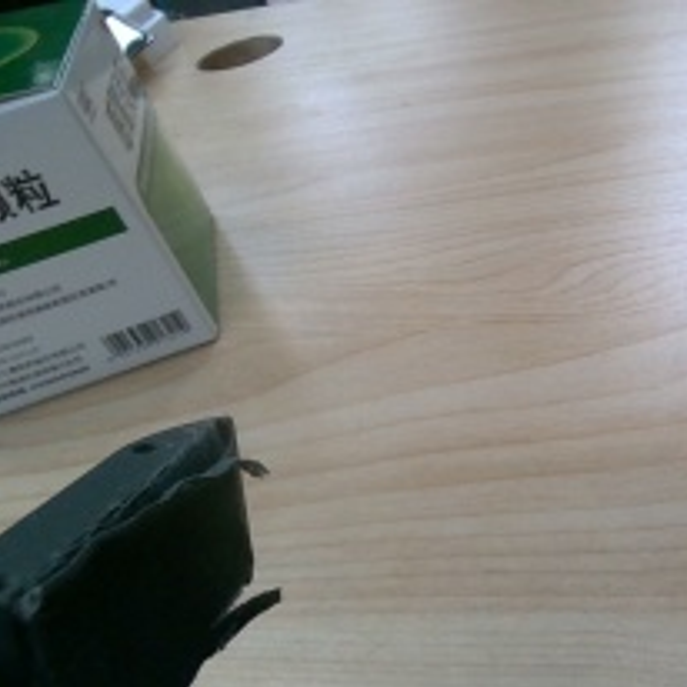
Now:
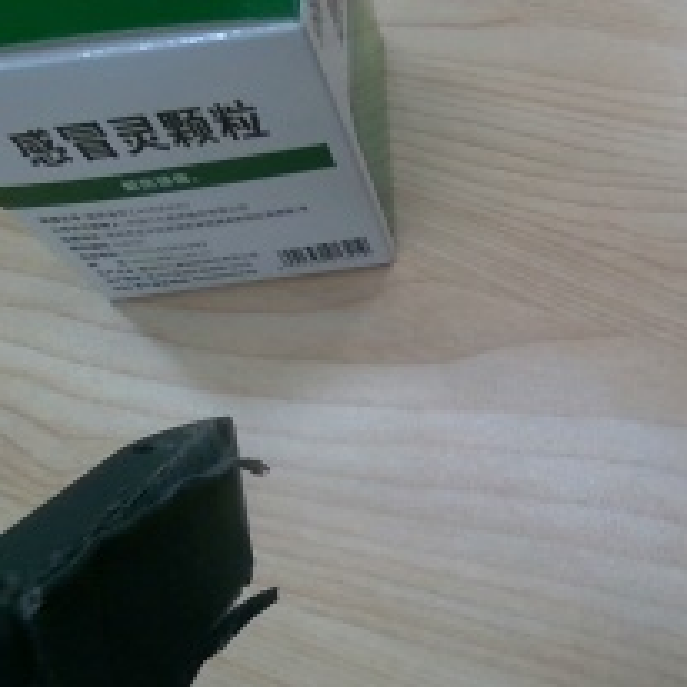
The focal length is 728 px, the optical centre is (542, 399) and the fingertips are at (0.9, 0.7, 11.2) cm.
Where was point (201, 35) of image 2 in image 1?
out of view
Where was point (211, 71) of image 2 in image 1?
out of view
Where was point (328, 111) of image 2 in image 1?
[106, 174]
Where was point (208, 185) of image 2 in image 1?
[18, 266]
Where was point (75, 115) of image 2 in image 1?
out of view
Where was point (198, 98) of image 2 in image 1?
out of view
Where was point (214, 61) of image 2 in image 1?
out of view
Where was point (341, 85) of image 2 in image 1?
[121, 162]
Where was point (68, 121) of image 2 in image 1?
out of view
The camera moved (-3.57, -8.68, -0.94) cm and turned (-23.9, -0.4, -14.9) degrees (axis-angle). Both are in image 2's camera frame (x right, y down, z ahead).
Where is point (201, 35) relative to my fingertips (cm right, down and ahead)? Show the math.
Same point in image 1: out of view, so can't triangulate
Depth by eye ≈ 12.2 cm
Right of the camera = (x − centre x) × depth ÷ focal length = (201 − 542) × 12.2 ÷ 728 = -5.7 cm
Down from the camera = (y − centre y) × depth ÷ focal length = (35 − 399) × 12.2 ÷ 728 = -6.1 cm
From the fingertips = (right, down, depth) − fingertips = (-5.7, -6.1, 12.2) − (0.9, 0.7, 11.2) = (-6.6, -6.8, 1.0) cm
Between the fingers? no
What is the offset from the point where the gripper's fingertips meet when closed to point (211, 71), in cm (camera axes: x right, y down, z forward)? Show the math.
Same point in image 1: out of view, so can't triangulate
Depth by eye ≈ 12.8 cm
Right of the camera = (x − centre x) × depth ÷ focal length = (211 − 542) × 12.8 ÷ 728 = -5.8 cm
Down from the camera = (y − centre y) × depth ÷ focal length = (71 − 399) × 12.8 ÷ 728 = -5.8 cm
From the fingertips = (right, down, depth) − fingertips = (-5.8, -5.8, 12.8) − (0.9, 0.7, 11.2) = (-6.7, -6.5, 1.6) cm
Between the fingers? no
